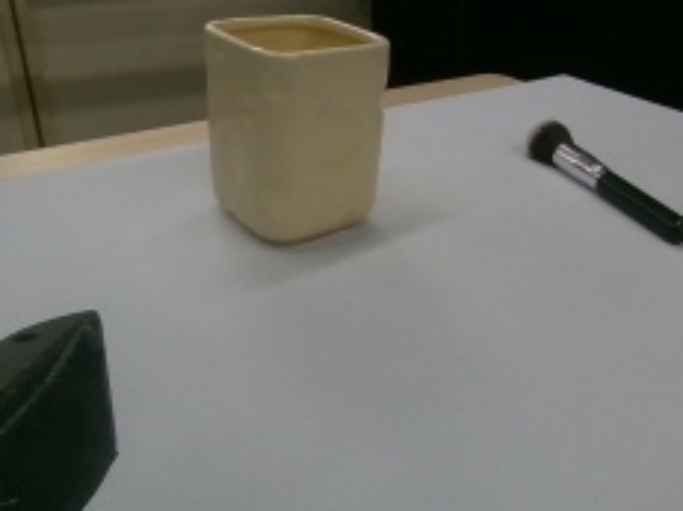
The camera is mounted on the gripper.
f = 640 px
In reality, the cup located at [297, 63] is nine centimetres wide.
At its longest, the cup located at [297, 63] measures roughly fourteen centimetres.
In this image, the depth of the brush located at [551, 149] is roughly forty-nine centimetres.
